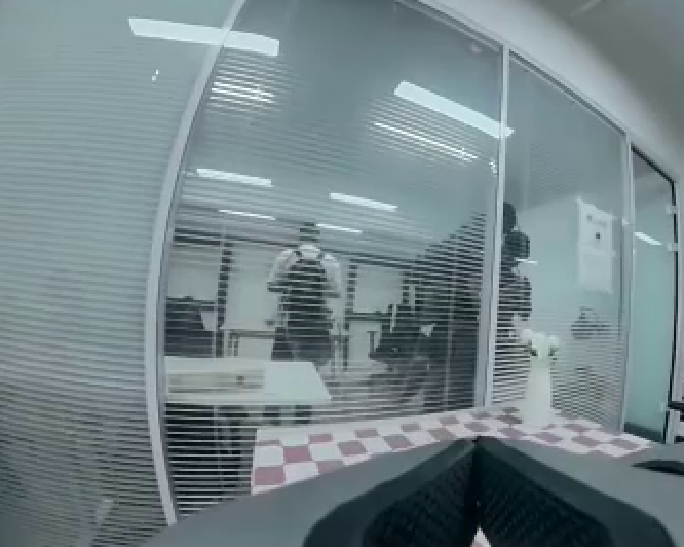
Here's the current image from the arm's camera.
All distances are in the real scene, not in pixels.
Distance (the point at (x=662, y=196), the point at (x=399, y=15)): 2.160 m
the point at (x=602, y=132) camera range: 1.244 m
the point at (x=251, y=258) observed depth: 0.920 m
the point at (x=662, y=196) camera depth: 1.404 m
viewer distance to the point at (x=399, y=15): 1.035 m
